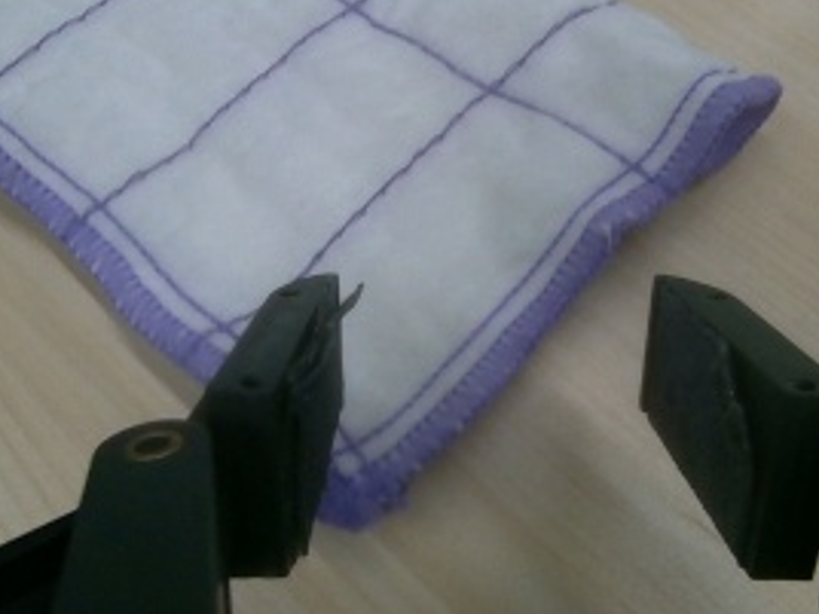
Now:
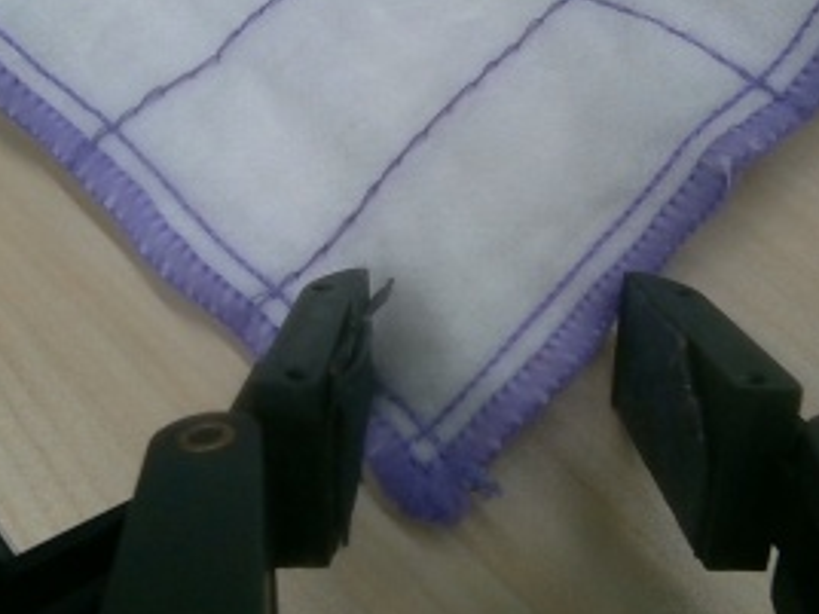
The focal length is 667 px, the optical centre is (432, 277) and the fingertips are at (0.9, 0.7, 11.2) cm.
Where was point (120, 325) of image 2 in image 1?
[104, 374]
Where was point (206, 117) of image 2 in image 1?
[179, 196]
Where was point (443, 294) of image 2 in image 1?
[378, 339]
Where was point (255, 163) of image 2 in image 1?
[219, 234]
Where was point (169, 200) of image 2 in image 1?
[144, 264]
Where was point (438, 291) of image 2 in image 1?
[374, 336]
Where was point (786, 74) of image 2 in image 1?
[657, 161]
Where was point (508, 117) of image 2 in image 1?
[433, 197]
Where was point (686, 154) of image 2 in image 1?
[576, 222]
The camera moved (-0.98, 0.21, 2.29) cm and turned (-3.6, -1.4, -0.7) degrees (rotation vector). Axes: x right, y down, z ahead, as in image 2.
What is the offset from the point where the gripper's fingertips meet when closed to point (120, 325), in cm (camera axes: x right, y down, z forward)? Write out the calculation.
Match in image 1: (104, 374)
Lens distortion: small
With the camera's turn undone = (104, 374) rotated by (3.6, 1.4, 0.7) degrees = (125, 327)
Disparity in x = 125 - 120 = 5 px, too small to triangulate
Depth by eye ≈ 11.9 cm
Right of the camera = (x - centre x) · depth / focal length = (120 - 432) · 11.9 / 667 = -5.6 cm
Down from the camera = (y - centre y) · depth / focal length = (325 - 277) · 11.9 / 667 = 0.9 cm
Offset = (right, down, depth) - fingertips = (-5.6, 0.9, 11.9) - (0.9, 0.7, 11.2) = (-6.5, 0.2, 0.7) cm
Between the fingers? no
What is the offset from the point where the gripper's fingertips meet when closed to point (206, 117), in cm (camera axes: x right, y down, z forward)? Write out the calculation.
Match in image 1: (179, 196)
Lens distortion: small
With the camera's turn undone = (179, 196) rotated by (3.6, 1.4, 0.7) degrees = (196, 151)
Disparity in y = 151 - 117 = 34 px
Pixels from centre = 151 - 277 = -126 px
Depth = (focal length · move down - pixels from centre · move ahead) / disparity = (667 · 0.21 - (-126) · 2.29) / 34 = (140.07 - (-288.54)) / 34 = 428.61 / 34 = 12.6 cm
Right of the camera = (x - centre x) · depth / focal length = (206 - 432) · 12.6 / 667 = -4.3 cm
Down from the camera = (y - centre y) · depth / focal length = (117 - 277) · 12.6 / 667 = -3.0 cm
Offset = (right, down, depth) - fingertips = (-4.3, -3.0, 12.6) - (0.9, 0.7, 11.2) = (-5.2, -3.7, 1.4) cm
Between the fingers? no
